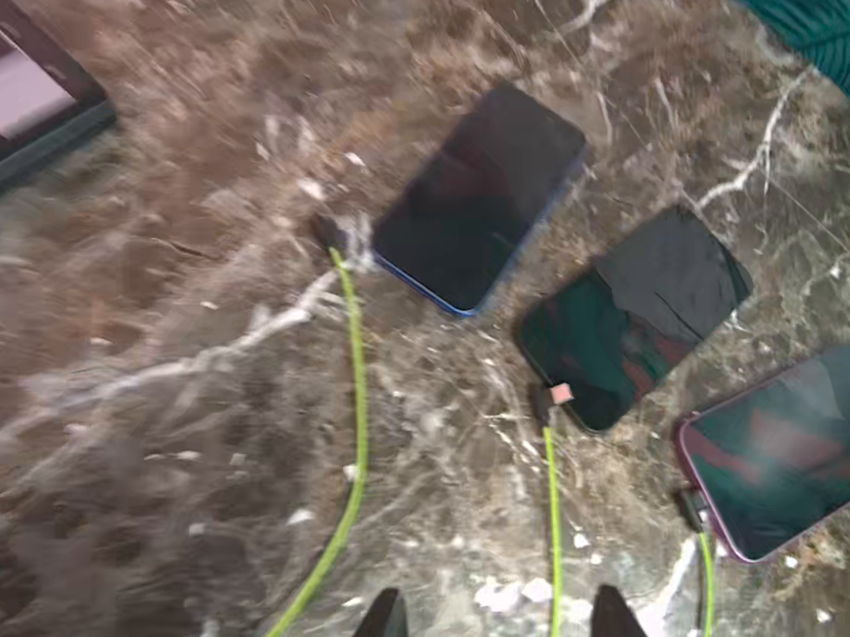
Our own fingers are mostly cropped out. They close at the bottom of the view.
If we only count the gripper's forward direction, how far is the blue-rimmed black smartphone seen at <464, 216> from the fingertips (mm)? Approx. 221 millimetres
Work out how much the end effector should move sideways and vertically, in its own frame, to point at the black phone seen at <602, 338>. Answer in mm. 58 millimetres right and 46 millimetres down
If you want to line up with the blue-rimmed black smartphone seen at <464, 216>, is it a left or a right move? Left
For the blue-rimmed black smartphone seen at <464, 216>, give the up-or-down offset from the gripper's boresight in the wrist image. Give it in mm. 6 millimetres up
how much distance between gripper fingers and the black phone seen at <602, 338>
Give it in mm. Approx. 197 millimetres
